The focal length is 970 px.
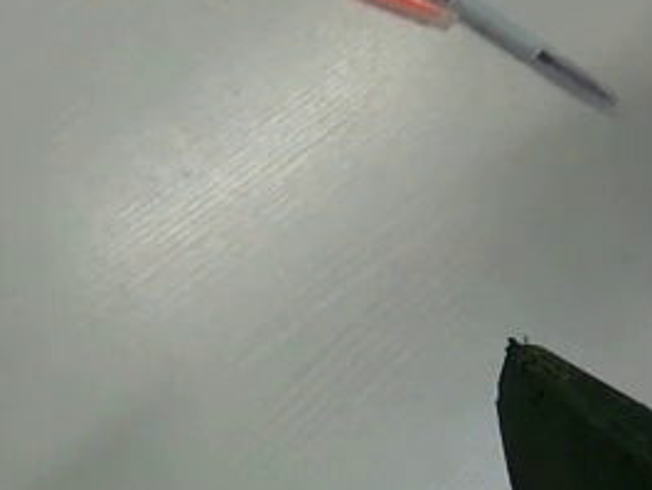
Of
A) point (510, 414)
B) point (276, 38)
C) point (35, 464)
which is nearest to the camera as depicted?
point (510, 414)

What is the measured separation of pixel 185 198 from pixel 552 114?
176 mm

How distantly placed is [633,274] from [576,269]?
29 mm

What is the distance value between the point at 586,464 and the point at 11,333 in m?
0.31

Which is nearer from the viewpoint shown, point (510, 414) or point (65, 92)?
point (510, 414)

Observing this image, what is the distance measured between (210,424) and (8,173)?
0.430 feet

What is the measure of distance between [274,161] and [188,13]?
0.238 feet

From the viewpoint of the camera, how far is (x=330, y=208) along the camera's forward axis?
1.373 feet

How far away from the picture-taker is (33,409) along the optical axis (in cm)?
37.6

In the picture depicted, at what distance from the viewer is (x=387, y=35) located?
0.43 meters

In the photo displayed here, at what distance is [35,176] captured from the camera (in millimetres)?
383

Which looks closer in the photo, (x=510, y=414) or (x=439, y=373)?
(x=510, y=414)

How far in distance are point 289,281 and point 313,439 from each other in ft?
0.22

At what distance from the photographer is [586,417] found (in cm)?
11.2

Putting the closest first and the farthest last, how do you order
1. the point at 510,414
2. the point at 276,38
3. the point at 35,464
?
1. the point at 510,414
2. the point at 35,464
3. the point at 276,38

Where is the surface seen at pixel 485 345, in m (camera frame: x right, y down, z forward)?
(0.070, 0.045, 0.434)

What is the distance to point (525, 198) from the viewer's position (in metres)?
0.45

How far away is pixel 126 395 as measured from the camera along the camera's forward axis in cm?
38.7

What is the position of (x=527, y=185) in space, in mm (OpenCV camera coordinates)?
(91, -27, 446)

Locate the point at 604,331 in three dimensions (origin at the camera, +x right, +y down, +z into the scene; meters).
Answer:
(0.127, 0.039, 0.452)

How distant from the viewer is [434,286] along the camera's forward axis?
0.43 m

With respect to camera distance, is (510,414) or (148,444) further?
(148,444)

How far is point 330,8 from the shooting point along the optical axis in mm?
425
